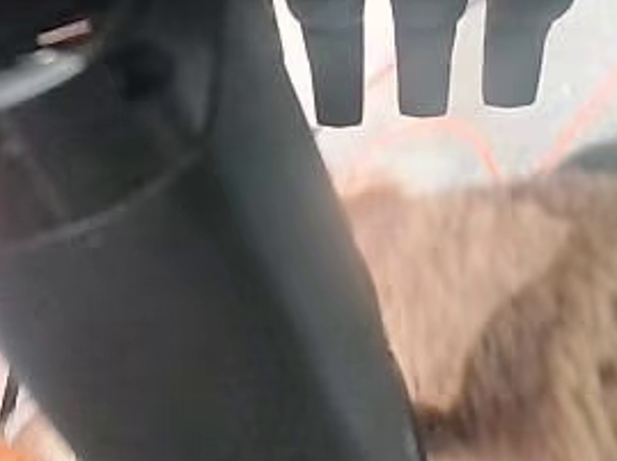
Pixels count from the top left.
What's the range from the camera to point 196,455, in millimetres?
approx. 73 millimetres
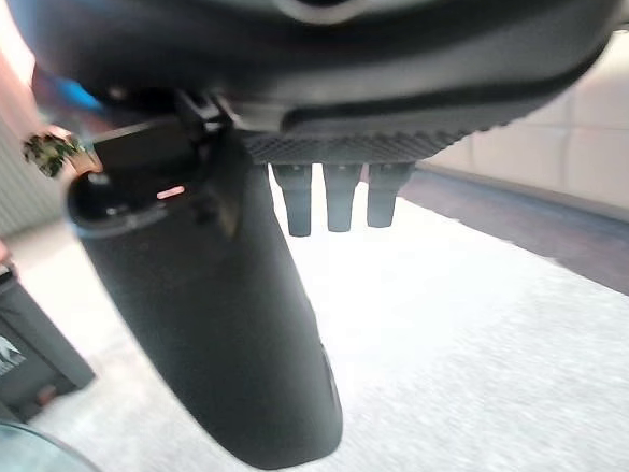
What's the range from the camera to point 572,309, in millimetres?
approx. 533 millimetres
